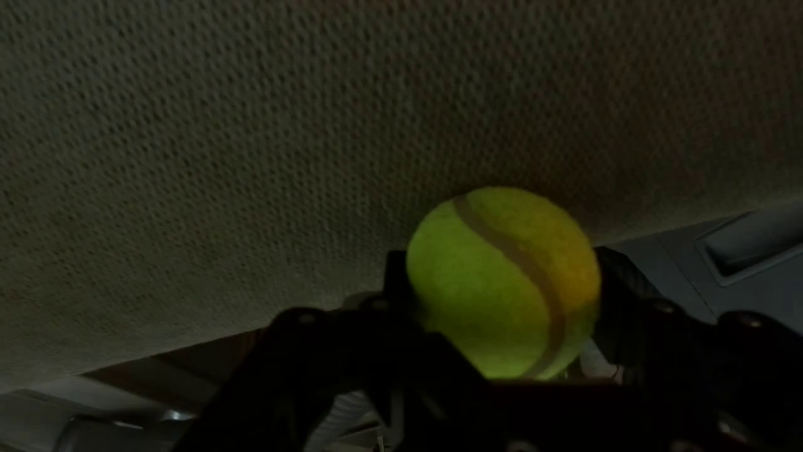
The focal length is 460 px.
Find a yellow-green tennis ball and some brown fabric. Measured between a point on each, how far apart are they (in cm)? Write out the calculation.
Yellow-green tennis ball: pixel (503, 270), depth ≈ 12.9 cm
Brown fabric: pixel (241, 135), depth ≈ 13.3 cm
Difference across the image ≈ 8.4 cm
Depth difference = 13.3 − 12.9 = 0.4 cm
Straight-line distance = √(difference across the image² + depth difference²) = √(8.4² + 0.4²) = 8.4 cm
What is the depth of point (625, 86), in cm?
13.0
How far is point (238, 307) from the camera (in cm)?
20.2
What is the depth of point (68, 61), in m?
0.12
